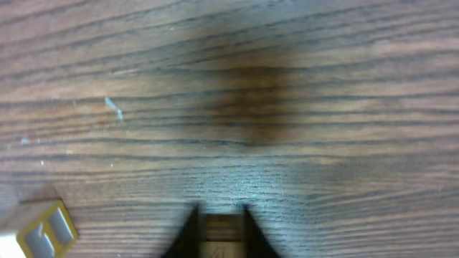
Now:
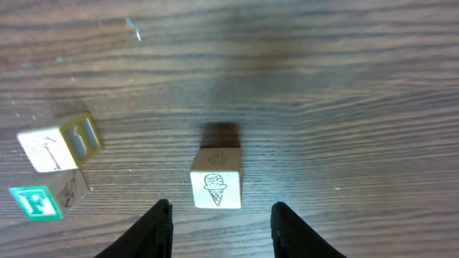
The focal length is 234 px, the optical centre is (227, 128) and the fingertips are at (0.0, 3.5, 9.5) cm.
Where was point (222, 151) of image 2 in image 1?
[223, 246]
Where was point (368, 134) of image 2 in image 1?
[400, 230]
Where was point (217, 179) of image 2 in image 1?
out of view
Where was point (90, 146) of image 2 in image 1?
[61, 243]
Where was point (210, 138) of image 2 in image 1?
[208, 231]
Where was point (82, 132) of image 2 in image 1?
[49, 230]
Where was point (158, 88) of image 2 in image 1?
[144, 175]
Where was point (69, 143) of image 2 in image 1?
[29, 251]
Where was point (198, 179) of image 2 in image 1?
out of view
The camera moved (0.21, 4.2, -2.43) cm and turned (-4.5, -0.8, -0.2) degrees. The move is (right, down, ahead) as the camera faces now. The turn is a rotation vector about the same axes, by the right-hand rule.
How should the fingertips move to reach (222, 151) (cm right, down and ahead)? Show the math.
Same point in image 1: (223, 246)
Lens distortion: small
Without the rotation = (223, 246) rotated by (4.5, 0.8, 0.2) degrees = (226, 224)
Parallax in y = 224 - 151 = 73 px
Pixels from centre = 224 - 128 = 96 px
Depth = (focal length * move down - pixels from centre * move ahead) / parallax = (234 * 4.2 - 96 * (-2.43)) / 73 = (982.8 - (-233.28)) / 73 = 1216.08 / 73 = 16.7 cm
Right of the camera = (x - centre x) * depth / focal length = (222 - 227) * 16.7 / 234 = -0.4 cm
Down from the camera = (y - centre y) * depth / focal length = (151 - 128) * 16.7 / 234 = 1.6 cm
From the fingertips = (right, down, depth) - fingertips = (-0.4, 1.6, 16.7) - (0.0, 3.5, 9.5) = (-0.4, -1.9, 7.2) cm
Would the fingertips close on that exact spot? no
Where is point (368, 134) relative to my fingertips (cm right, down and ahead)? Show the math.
Same point in image 1: (400, 230)
Lens distortion: small
Without the rotation = (400, 230) rotated by (4.5, 0.8, 0.2) degrees = (399, 210)
Parallax in y = 210 - 134 = 76 px
Pixels from centre = 210 - 128 = 82 px
Depth = (focal length * move down - pixels from centre * move ahead) / parallax = (234 * 4.2 - 82 * (-2.43)) / 76 = (982.8 - (-199.26)) / 76 = 1182.06 / 76 = 15.6 cm
Right of the camera = (x - centre x) * depth / focal length = (368 - 227) * 15.6 / 234 = 9.4 cm
Down from the camera = (y - centre y) * depth / focal length = (134 - 128) * 15.6 / 234 = 0.4 cm
From the fingertips = (right, down, depth) - fingertips = (9.4, 0.4, 15.6) - (0.0, 3.5, 9.5) = (9.4, -3.1, 6.1) cm
Would the fingertips close on that exact spot? no
